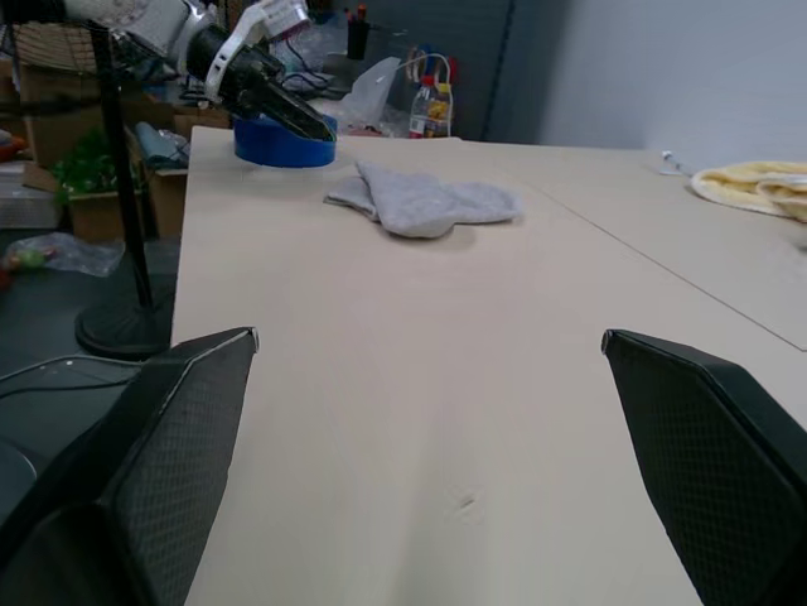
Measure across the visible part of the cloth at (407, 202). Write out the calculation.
Actual span ≈ 16.2 cm
Edge pixels: (333, 189), (502, 220)
Apparent span = sqrt((502 - 333)^2 + (220 - 189)^2) = 172 px
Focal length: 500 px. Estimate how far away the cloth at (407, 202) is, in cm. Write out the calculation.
Distance = focal length * actual span / apparent span = 500 * 16.2 / 172 = 47.1 cm
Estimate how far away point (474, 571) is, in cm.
16.0
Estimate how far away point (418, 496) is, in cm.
18.3
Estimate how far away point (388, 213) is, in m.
0.42
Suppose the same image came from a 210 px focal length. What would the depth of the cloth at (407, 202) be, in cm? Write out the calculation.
Distance = focal length * actual span / apparent span = 210 * 16.2 / 172 = 19.8 cm
